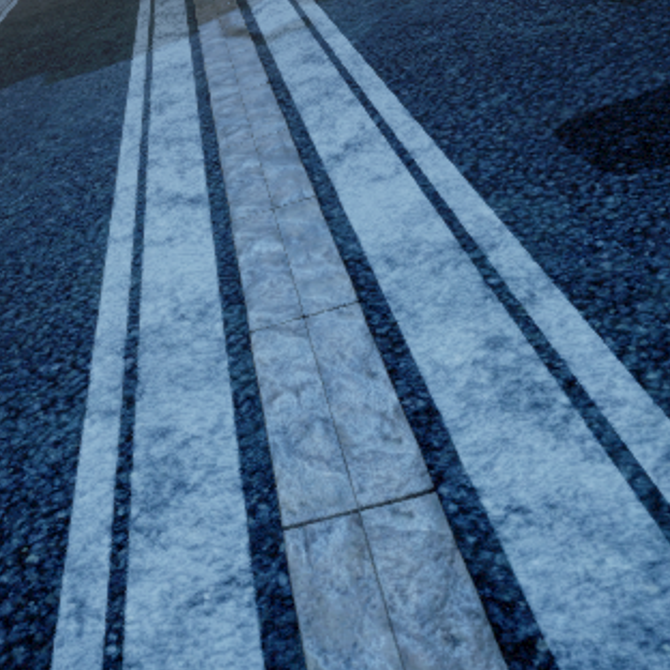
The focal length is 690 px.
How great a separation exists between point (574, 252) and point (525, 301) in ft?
1.41

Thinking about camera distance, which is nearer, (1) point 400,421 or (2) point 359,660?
(2) point 359,660

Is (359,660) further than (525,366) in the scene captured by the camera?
No

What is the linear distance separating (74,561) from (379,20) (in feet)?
20.9

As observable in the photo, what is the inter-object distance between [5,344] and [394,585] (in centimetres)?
276

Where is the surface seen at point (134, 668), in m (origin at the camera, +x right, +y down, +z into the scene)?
(-0.64, 1.06, 2.02)

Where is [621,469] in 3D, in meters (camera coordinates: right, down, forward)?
(0.94, 0.46, 2.35)

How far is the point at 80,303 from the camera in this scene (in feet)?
13.0

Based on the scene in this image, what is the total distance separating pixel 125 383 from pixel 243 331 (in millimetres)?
640

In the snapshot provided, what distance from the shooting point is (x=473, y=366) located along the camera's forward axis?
290cm

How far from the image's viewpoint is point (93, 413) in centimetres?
312

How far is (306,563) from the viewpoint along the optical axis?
7.27 ft

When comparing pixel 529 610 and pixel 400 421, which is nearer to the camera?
pixel 529 610

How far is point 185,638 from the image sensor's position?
208cm

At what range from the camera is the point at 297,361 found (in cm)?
310

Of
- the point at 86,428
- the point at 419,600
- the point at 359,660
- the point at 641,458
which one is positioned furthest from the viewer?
the point at 86,428

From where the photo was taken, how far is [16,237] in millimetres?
4961

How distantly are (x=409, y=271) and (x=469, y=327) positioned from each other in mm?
589

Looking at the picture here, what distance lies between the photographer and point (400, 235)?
3.86 meters

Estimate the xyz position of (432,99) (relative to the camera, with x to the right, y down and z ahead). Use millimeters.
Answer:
(673, -1654, 5308)

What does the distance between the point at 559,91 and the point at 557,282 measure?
2214 millimetres

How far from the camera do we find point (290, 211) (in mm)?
4314

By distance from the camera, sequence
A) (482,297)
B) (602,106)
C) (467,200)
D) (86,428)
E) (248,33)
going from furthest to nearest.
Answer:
1. (248,33)
2. (602,106)
3. (467,200)
4. (482,297)
5. (86,428)
